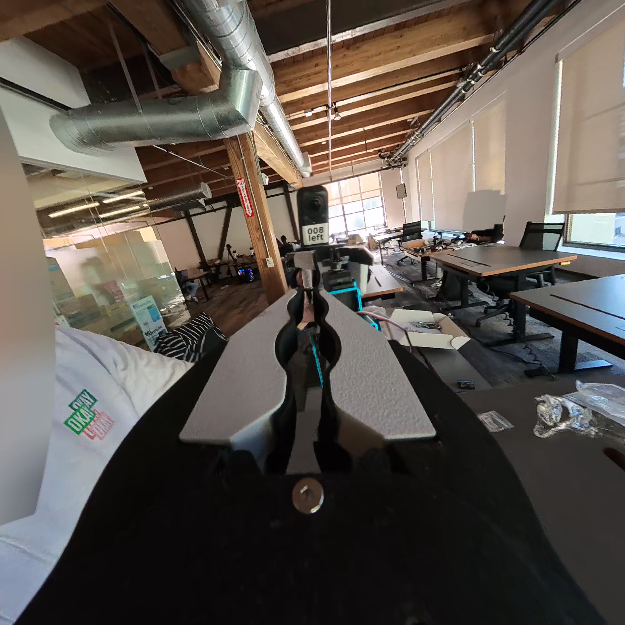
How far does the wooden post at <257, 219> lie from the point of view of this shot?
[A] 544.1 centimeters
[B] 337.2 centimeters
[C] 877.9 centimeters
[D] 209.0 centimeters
B

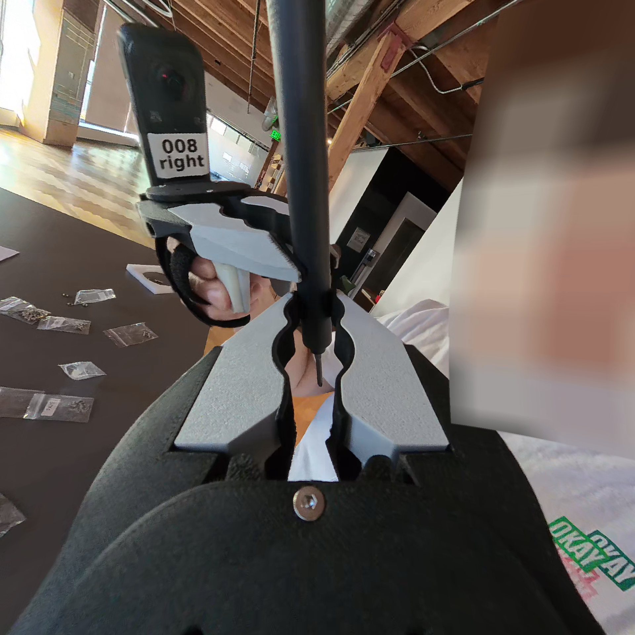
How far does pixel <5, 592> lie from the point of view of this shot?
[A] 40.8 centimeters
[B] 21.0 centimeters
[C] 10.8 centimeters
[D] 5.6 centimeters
B

